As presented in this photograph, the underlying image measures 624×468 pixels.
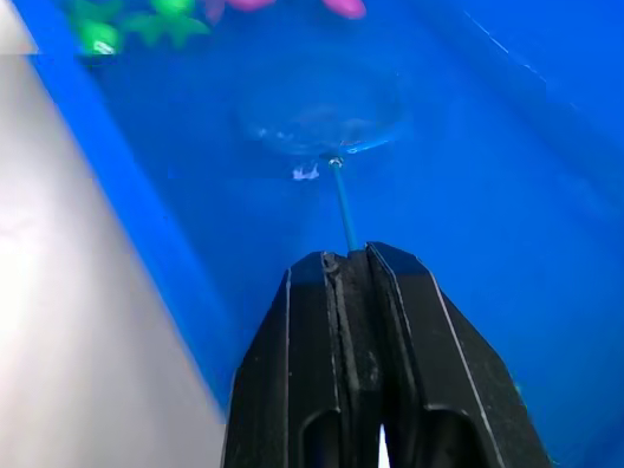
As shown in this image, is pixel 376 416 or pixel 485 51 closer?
pixel 376 416

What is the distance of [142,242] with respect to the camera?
0.316 ft

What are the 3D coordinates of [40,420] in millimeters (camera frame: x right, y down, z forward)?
(-81, 55, 138)

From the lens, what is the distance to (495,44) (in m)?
0.196

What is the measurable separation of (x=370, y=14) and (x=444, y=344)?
187mm

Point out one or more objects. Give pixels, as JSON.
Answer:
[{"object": "net", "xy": [319, 123]}]

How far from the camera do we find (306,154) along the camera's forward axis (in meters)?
0.169

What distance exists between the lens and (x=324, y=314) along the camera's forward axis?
6.6 centimetres

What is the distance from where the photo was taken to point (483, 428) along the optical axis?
0.056 m

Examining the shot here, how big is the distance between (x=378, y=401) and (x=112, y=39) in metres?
0.181

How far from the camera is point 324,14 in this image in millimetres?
205

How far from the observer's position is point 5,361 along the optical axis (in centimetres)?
14.6

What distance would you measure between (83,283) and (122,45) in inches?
3.78

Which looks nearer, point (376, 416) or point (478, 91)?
point (376, 416)

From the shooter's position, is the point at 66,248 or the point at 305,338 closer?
the point at 305,338

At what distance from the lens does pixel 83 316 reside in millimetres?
154

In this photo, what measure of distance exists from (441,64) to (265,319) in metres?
0.172

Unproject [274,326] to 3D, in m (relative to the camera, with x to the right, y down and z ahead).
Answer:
(-0.005, 0.013, 0.065)
